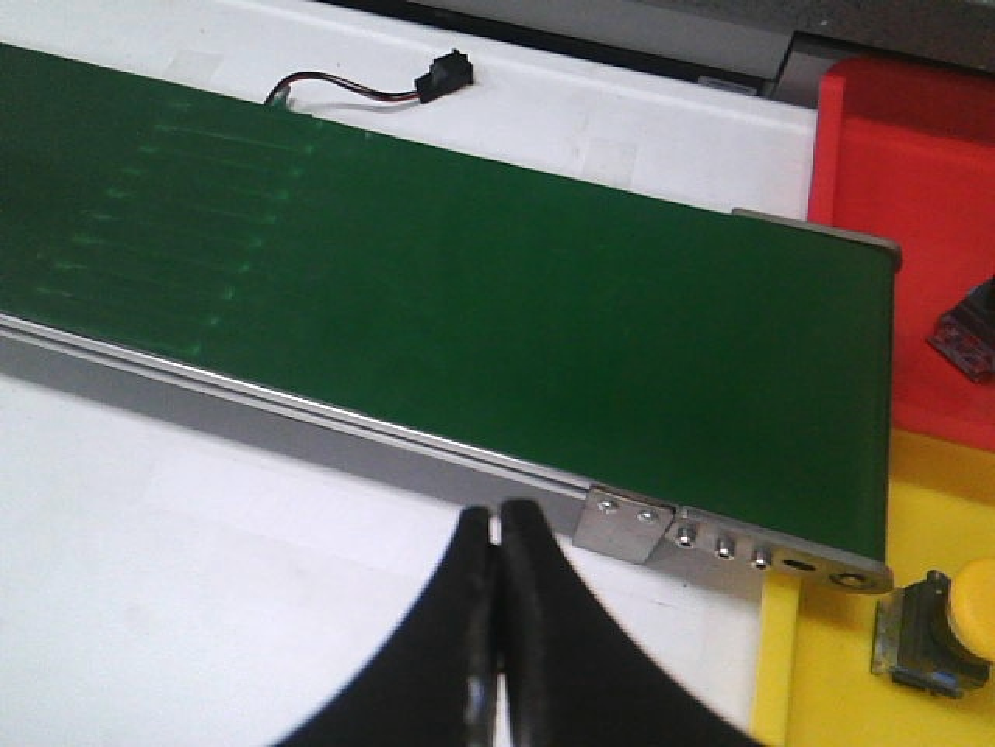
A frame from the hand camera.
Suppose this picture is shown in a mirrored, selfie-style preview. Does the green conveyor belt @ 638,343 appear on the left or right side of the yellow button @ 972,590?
Right

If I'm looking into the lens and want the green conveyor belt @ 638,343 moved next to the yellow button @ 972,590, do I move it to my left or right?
Left

